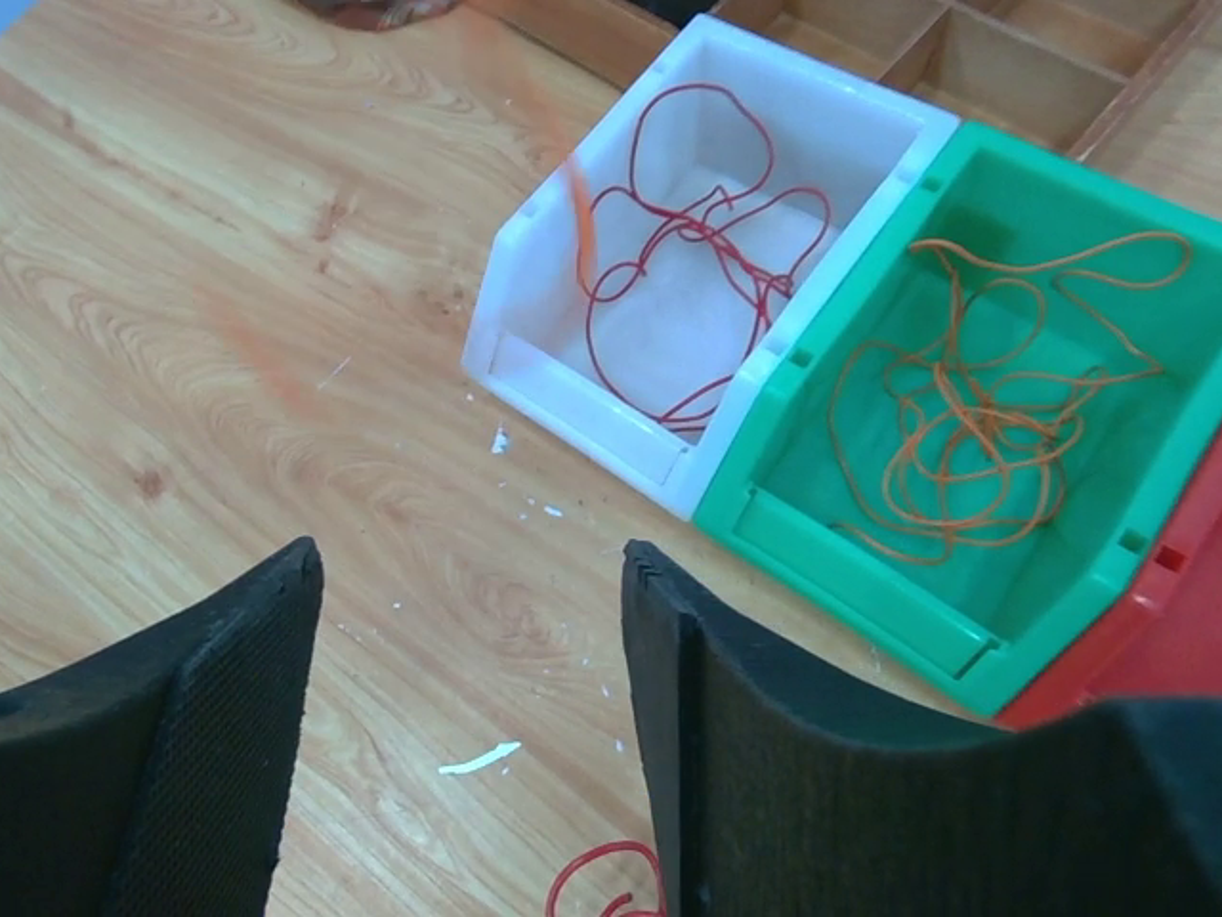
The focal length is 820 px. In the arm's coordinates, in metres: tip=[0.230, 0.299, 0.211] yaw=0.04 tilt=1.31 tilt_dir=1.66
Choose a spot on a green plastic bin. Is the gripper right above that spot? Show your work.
Green plastic bin: at (1068, 205)
Where the gripper would land: (571, 714)
Offset right in the picture ≈ 0.196 m
Offset up in the picture ≈ 0.166 m
Picture right, in the arm's axes = (cos(yaw), sin(yaw)) = (cos(0.04), sin(0.04)) = (0.999, 0.040)
Picture up, in the arm's axes = (-sin(yaw), cos(yaw)) = (-0.040, 0.999)
Move = offset right · picture right + offset up · picture up = 0.196 · (0.999, 0.040) + 0.166 · (-0.040, 0.999) = (0.189, 0.174) m
Goal = tip + move = (0.230, 0.299) + (0.189, 0.174) = (0.419, 0.473) m
Distance to move = √(0.189² + 0.174²) = 0.257 m
Lined up (within 0.02 m)? 0.257 ≥ 0.02, so no
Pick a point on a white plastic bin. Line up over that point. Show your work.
White plastic bin: at (860, 138)
Where the gripper would land: (571, 714)
Offset right in the picture ≈ 0.132 m
Offset up in the picture ≈ 0.216 m
Picture right, in the arm's axes = (cos(yaw), sin(yaw)) = (cos(0.04), sin(0.04)) = (0.999, 0.040)
Picture up, in the arm's axes = (-sin(yaw), cos(yaw)) = (-0.040, 0.999)
Move = offset right · picture right + offset up · picture up = 0.132 · (0.999, 0.040) + 0.216 · (-0.040, 0.999) = (0.123, 0.221) m
Goal = tip + move = (0.230, 0.299) + (0.123, 0.221) = (0.353, 0.520) m
Distance to move = √(0.123² + 0.221²) = 0.253 m
Lined up before the move (within 0.02 m)? 0.253 ≥ 0.02, so no
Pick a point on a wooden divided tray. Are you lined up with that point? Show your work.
Wooden divided tray: at (1039, 67)
Where the gripper would land: (571, 714)
Offset right in the picture ≈ 0.222 m
Offset up in the picture ≈ 0.266 m
Picture right, in the arm's axes = (cos(yaw), sin(yaw)) = (cos(0.04), sin(0.04)) = (0.999, 0.040)
Picture up, in the arm's axes = (-sin(yaw), cos(yaw)) = (-0.040, 0.999)
Move = offset right · picture right + offset up · picture up = 0.222 · (0.999, 0.040) + 0.266 · (-0.040, 0.999) = (0.211, 0.275) m
Goal = tip + move = (0.230, 0.299) + (0.211, 0.275) = (0.441, 0.574) m
Distance to move = √(0.211² + 0.275²) = 0.347 m
Lined up (within 0.02 m)? 0.347 ≥ 0.02, so no
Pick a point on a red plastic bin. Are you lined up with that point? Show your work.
Red plastic bin: at (1207, 631)
Where the gripper would land: (571, 714)
Offset right in the picture ≈ 0.236 m
Offset up in the picture ≈ 0.025 m
Picture right, in the arm's axes = (cos(yaw), sin(yaw)) = (cos(0.04), sin(0.04)) = (0.999, 0.040)
Picture up, in the arm's axes = (-sin(yaw), cos(yaw)) = (-0.040, 0.999)
Move = offset right · picture right + offset up · picture up = 0.236 · (0.999, 0.040) + 0.025 · (-0.040, 0.999) = (0.235, 0.034) m
Goal = tip + move = (0.230, 0.299) + (0.235, 0.034) = (0.465, 0.333) m
Distance to move = √(0.235² + 0.034²) = 0.237 m
Lined up (within 0.02 m)? 0.237 ≥ 0.02, so no
